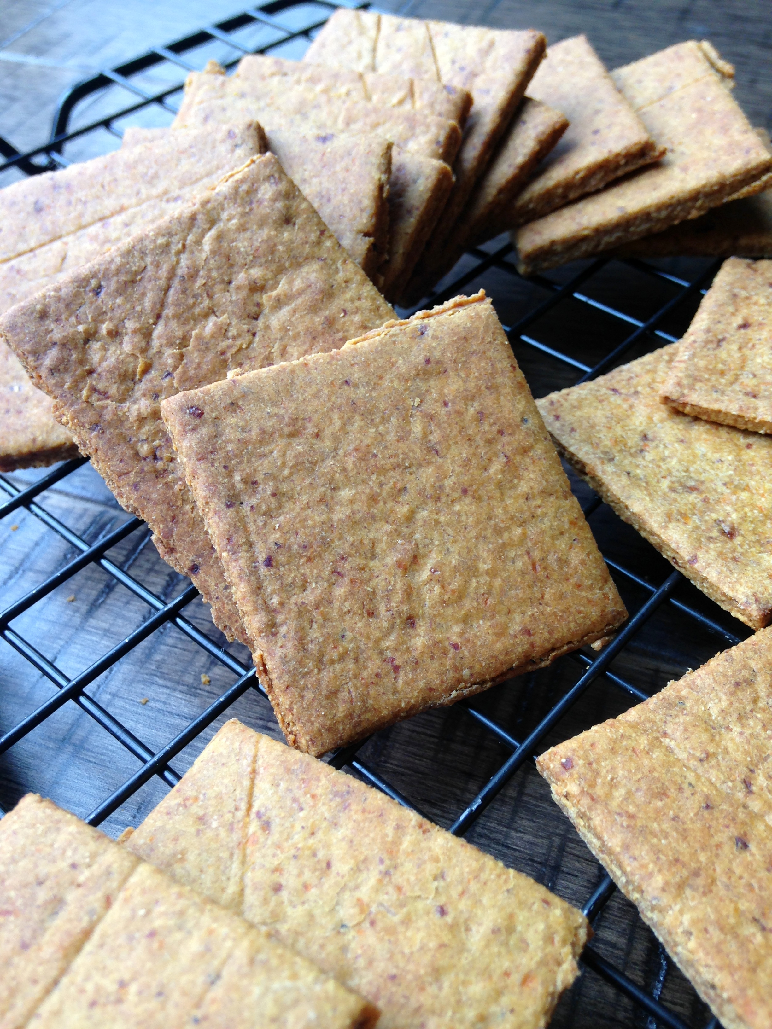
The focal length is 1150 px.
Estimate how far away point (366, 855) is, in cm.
14.1
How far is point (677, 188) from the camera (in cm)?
21.2
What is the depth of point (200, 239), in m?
0.182
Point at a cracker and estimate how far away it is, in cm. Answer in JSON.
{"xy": [392, 524], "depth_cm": 16.3}
